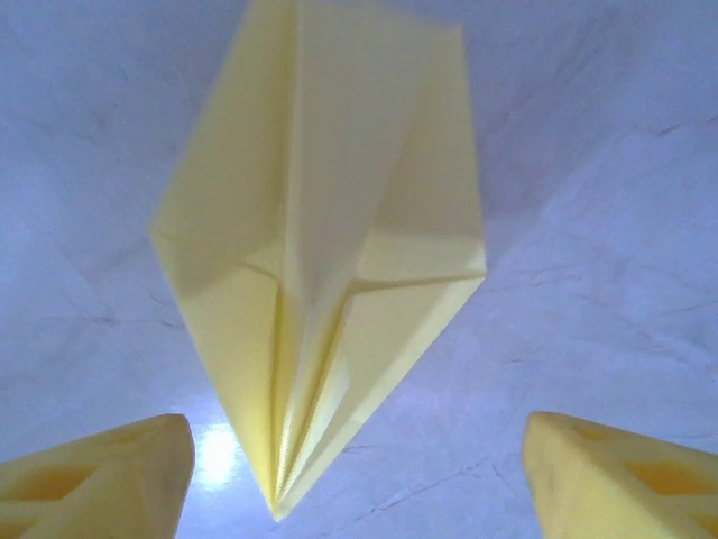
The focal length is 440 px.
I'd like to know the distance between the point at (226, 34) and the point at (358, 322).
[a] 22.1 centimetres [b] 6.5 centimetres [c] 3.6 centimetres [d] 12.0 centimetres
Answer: d
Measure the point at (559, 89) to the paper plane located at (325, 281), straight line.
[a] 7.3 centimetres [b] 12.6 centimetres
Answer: b
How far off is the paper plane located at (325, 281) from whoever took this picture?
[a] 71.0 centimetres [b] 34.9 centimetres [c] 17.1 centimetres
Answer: c
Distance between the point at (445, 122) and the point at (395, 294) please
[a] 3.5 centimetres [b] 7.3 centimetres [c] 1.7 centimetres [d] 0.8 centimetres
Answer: b
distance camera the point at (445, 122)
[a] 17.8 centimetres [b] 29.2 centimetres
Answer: a
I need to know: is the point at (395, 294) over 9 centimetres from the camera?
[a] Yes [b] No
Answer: a
